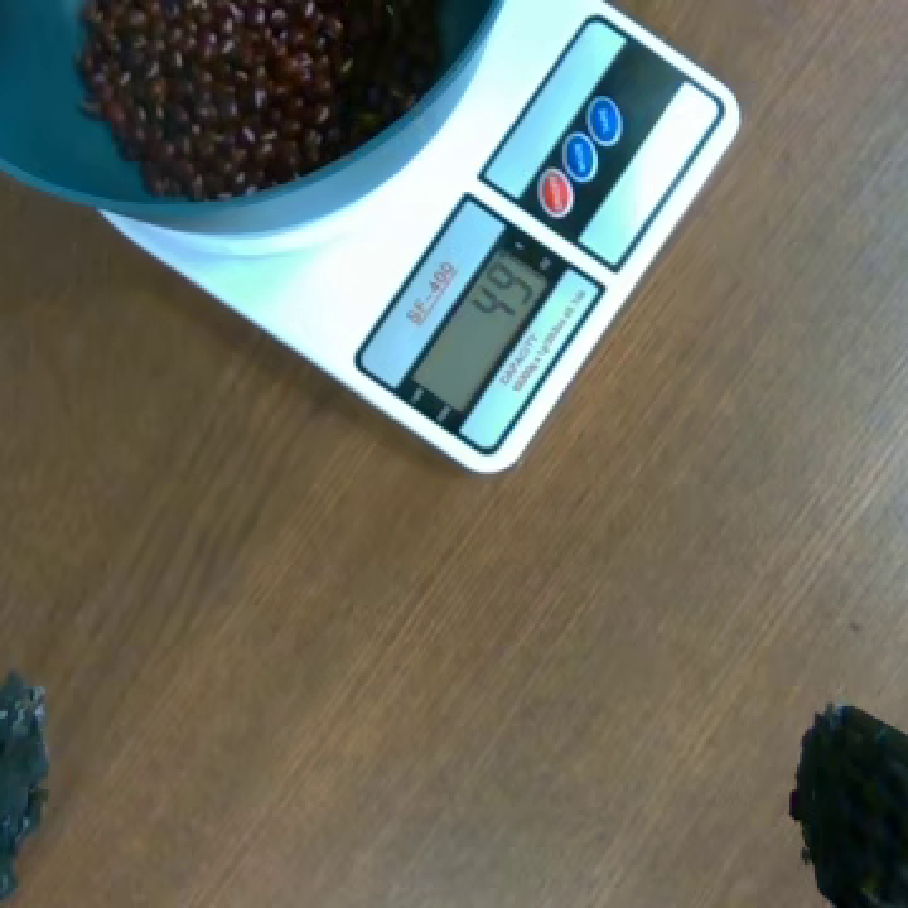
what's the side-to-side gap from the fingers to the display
About 0.025 metres right, I think.
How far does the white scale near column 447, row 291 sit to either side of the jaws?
Maybe 0.004 metres right.
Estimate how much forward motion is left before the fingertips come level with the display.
0.195 metres.
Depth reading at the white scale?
It's about 0.269 metres away.
